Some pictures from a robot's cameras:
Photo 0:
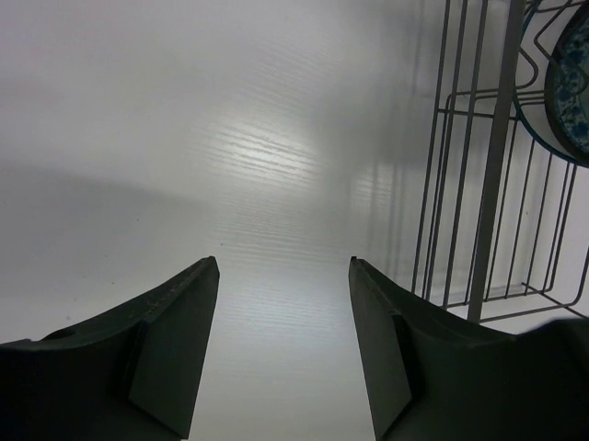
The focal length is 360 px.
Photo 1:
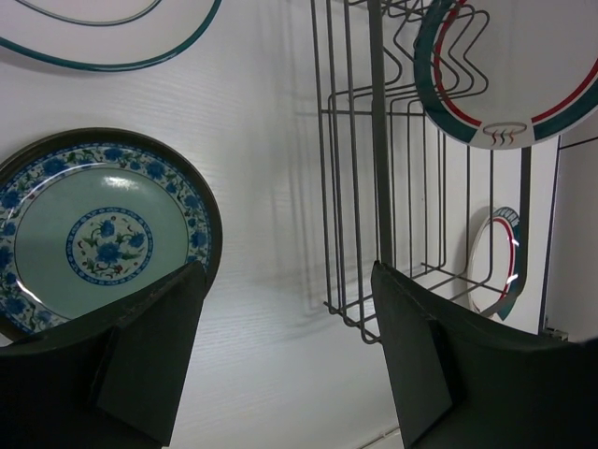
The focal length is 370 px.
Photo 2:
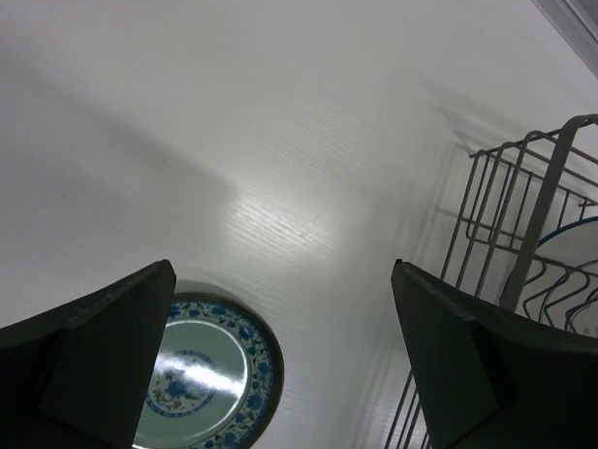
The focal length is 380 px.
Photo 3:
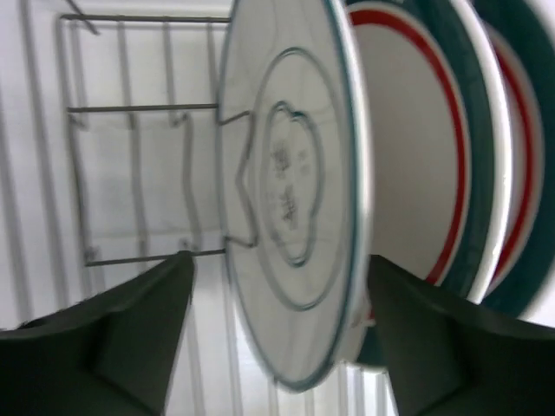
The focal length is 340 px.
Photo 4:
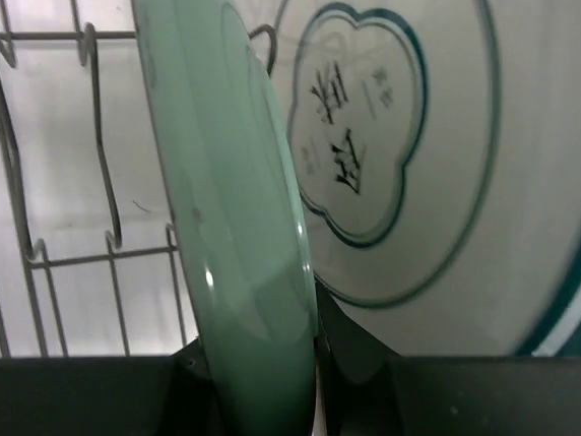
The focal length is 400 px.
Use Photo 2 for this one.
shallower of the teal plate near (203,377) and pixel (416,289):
Pixel (416,289).
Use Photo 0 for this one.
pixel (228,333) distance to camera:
30.9 centimetres.
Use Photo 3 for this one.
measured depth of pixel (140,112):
26.2 centimetres.
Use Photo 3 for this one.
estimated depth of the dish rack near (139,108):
26.2 centimetres.
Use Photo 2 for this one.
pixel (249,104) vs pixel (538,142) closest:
Pixel (249,104).
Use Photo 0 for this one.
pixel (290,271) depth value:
31.8 centimetres.
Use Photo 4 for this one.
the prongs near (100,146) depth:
22.2 centimetres.
